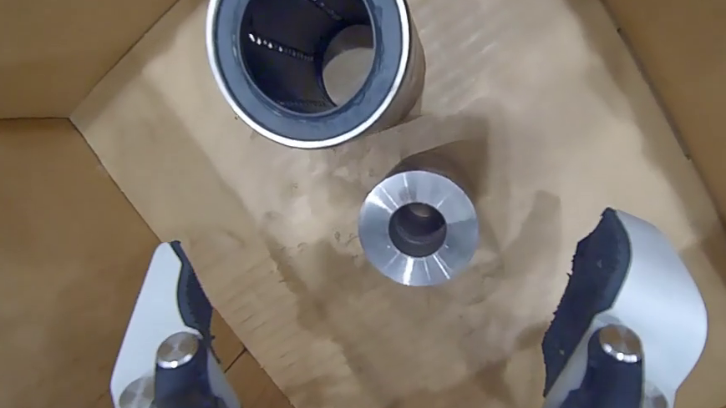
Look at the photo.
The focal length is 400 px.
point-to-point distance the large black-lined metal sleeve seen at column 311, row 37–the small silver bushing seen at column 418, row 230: 77 millimetres
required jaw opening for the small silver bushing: 38 millimetres
